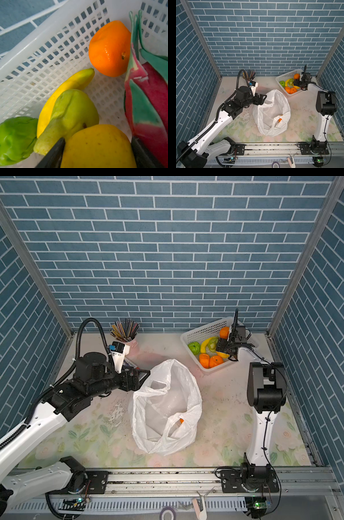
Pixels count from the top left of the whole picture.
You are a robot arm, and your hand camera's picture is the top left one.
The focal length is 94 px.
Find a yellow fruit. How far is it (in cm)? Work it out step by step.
Location: (98, 145)
Endpoints: (65, 146), (130, 146)
Size in the image = 130 - 65 = 65 px
Physical size ≈ 5.8 cm
Depth = focal length · physical size / size in the image = 94 · 5.8 / 65 = 8.4 cm
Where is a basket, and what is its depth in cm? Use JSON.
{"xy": [18, 65], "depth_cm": 14.3}
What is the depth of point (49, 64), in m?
0.162
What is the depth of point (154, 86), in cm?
8.2
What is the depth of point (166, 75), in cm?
8.1
